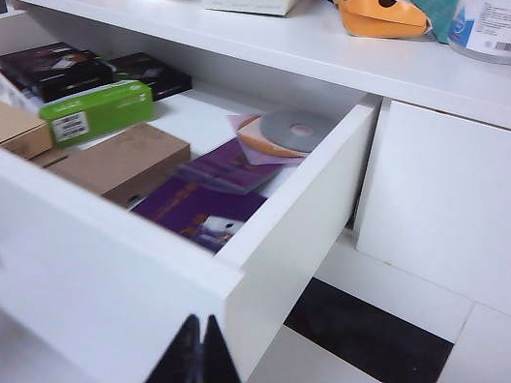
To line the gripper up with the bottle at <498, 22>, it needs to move 0.24 metres to the right.
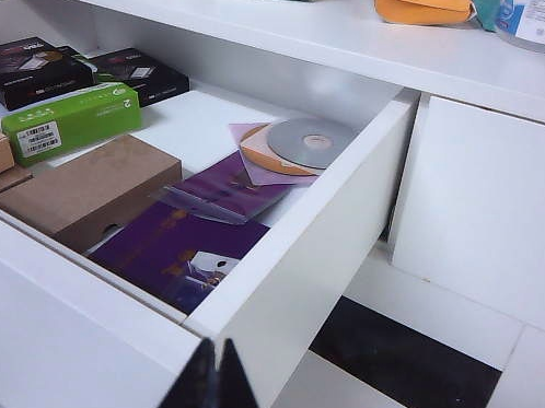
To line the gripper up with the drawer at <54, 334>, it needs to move 0.09 metres to the left.
